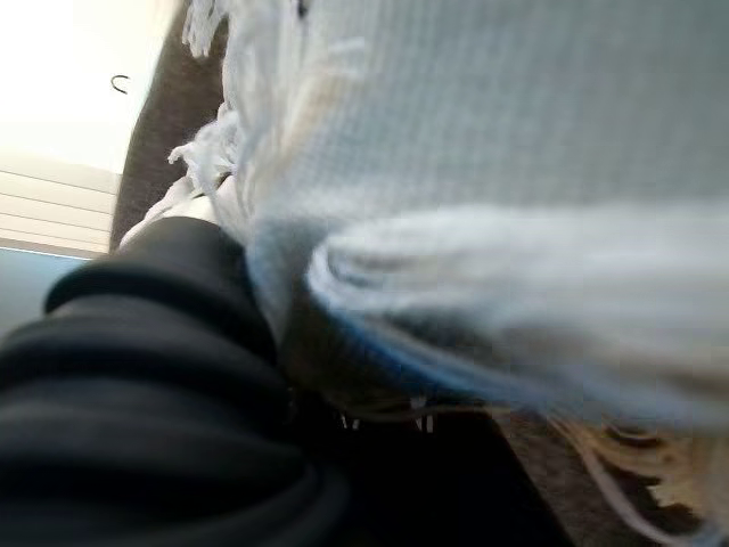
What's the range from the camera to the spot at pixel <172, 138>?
about 538 mm

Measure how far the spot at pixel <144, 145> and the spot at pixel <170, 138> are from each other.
about 51 mm

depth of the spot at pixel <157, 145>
about 547 mm

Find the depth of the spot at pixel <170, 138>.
about 539 mm

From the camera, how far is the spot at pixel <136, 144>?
about 555 mm

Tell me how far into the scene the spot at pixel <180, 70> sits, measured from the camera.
about 507 mm

